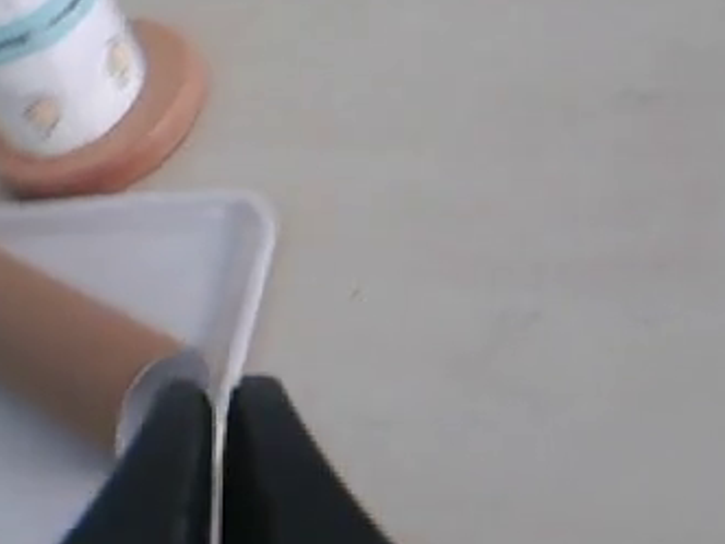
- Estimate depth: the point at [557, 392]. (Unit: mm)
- 412 mm
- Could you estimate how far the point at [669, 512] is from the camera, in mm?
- 375 mm
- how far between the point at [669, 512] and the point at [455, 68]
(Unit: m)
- 0.244 m
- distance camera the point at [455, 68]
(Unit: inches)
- 21.1 in
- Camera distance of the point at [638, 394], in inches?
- 15.9 in
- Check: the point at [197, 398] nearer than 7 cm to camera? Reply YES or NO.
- NO
